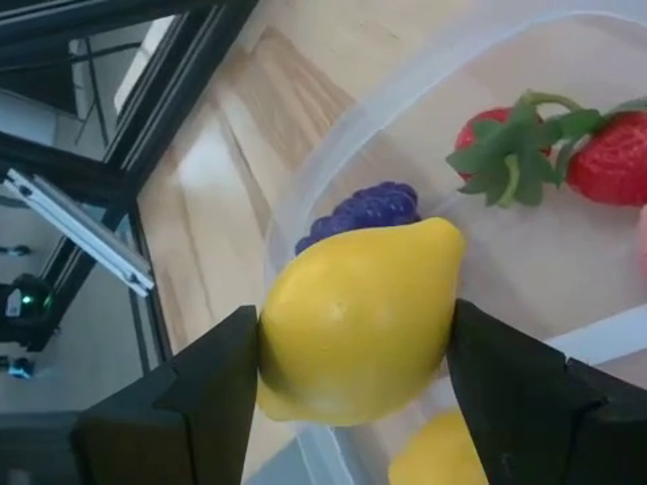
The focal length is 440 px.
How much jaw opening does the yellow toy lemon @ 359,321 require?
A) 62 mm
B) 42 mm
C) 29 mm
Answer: B
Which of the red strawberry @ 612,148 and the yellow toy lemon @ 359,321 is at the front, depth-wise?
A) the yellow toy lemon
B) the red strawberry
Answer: A
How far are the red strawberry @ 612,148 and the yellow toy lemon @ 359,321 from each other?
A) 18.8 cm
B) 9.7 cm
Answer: B
